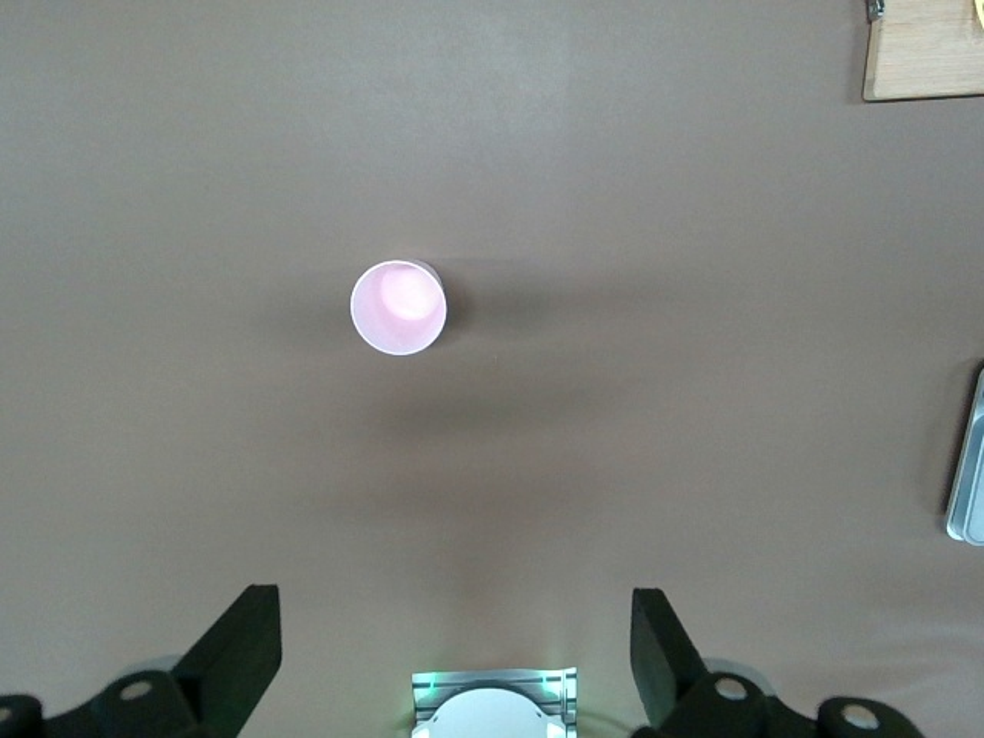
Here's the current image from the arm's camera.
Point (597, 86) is 0.0 inches above the table.
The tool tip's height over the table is 16.2 inches.
